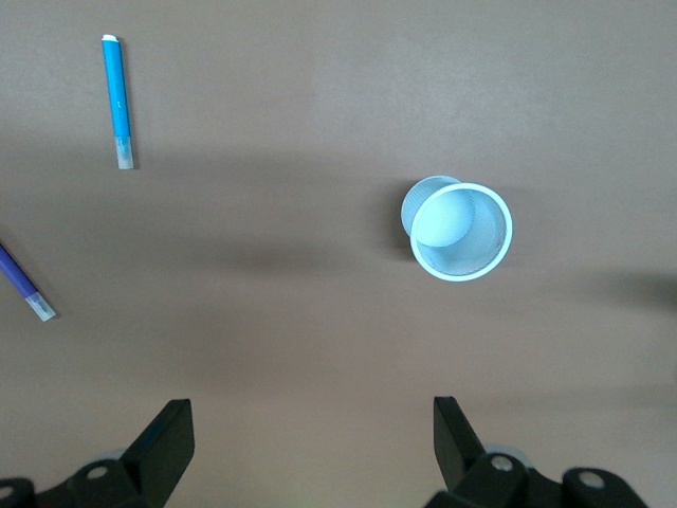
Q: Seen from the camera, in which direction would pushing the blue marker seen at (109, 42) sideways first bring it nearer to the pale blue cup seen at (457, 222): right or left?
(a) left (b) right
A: (b)
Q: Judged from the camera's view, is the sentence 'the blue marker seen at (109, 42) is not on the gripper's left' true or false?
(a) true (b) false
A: (b)
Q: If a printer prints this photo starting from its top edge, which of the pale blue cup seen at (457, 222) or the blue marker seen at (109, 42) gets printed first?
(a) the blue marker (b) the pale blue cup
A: (a)
